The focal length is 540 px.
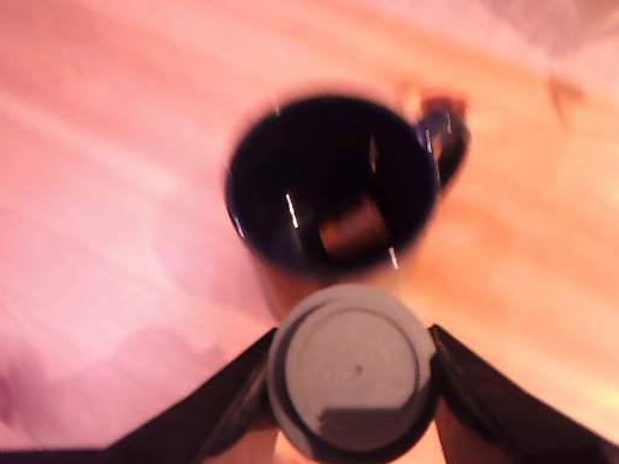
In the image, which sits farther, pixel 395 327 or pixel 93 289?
pixel 93 289

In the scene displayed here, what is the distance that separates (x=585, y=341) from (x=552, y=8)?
134.7cm

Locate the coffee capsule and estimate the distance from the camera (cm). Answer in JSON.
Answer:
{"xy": [354, 364], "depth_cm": 10.5}

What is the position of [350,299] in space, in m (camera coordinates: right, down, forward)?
(0.008, 0.014, 0.110)

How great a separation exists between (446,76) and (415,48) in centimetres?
3.0

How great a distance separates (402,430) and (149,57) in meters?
0.314

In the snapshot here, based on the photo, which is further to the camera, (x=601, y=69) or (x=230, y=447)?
(x=601, y=69)

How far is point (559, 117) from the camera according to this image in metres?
0.321

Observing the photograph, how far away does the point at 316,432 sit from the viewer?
101mm

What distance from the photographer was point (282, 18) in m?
0.361

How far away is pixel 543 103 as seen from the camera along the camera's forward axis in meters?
0.326

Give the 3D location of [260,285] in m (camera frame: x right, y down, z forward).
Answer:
(-0.026, 0.028, 0.286)

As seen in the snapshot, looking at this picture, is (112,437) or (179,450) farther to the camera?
(112,437)

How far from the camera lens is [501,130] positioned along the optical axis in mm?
319

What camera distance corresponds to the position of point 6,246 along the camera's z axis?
30.1 cm

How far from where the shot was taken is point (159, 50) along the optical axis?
0.353m

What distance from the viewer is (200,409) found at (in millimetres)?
90

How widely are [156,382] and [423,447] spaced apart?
0.132 m
